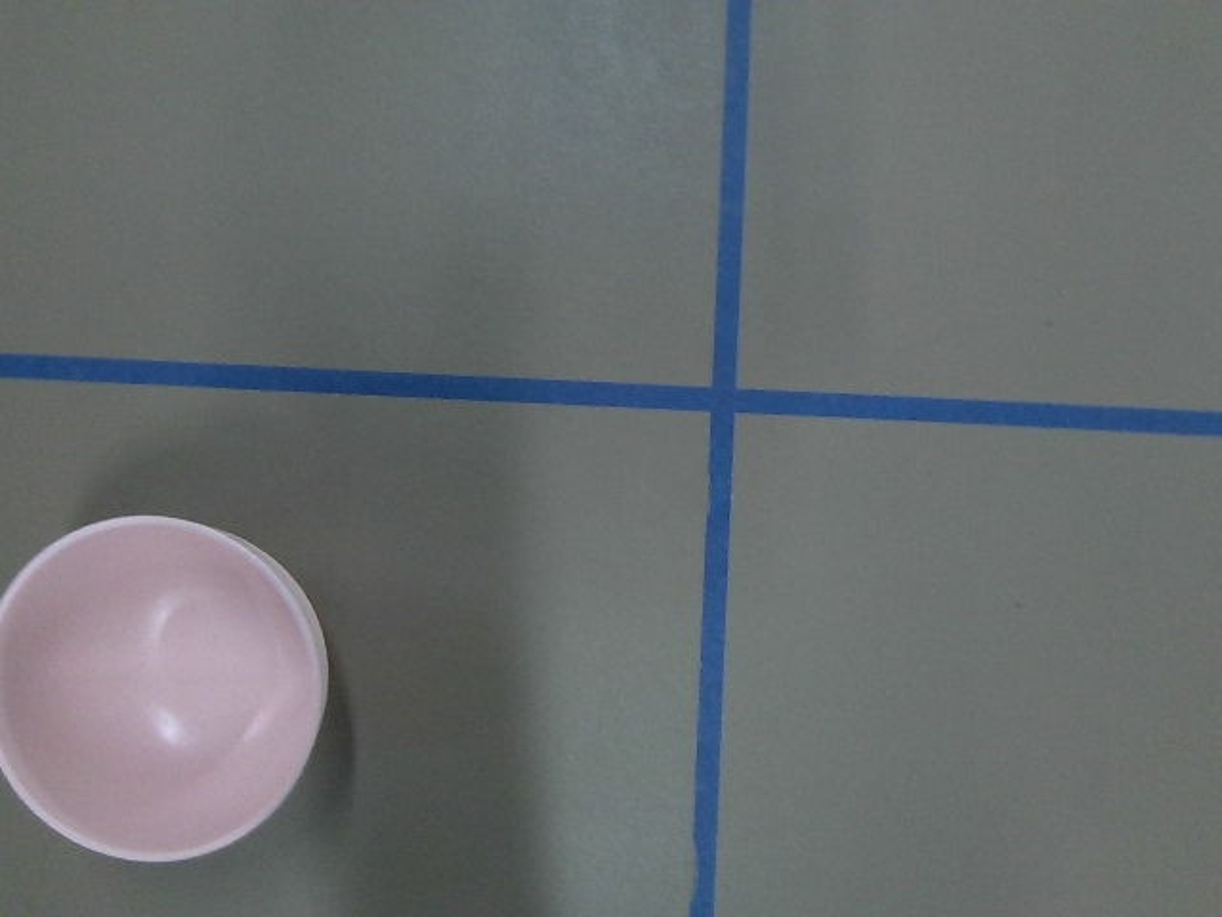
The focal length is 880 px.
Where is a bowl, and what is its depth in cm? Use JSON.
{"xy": [163, 654], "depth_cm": 36.2}
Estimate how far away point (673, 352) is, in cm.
36.7
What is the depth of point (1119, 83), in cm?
36.5
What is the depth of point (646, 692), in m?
0.37
